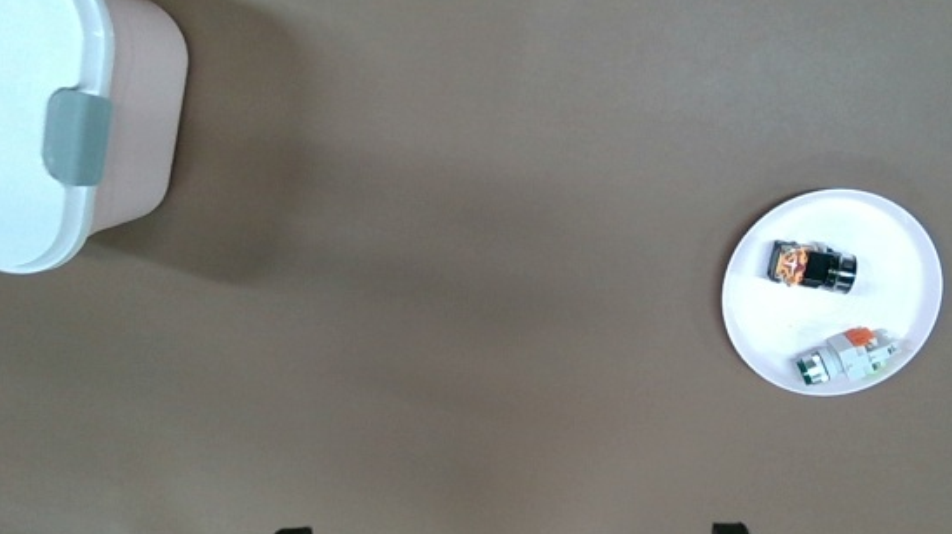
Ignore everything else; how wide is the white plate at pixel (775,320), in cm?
19 cm
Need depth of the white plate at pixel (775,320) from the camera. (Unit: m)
0.60 m
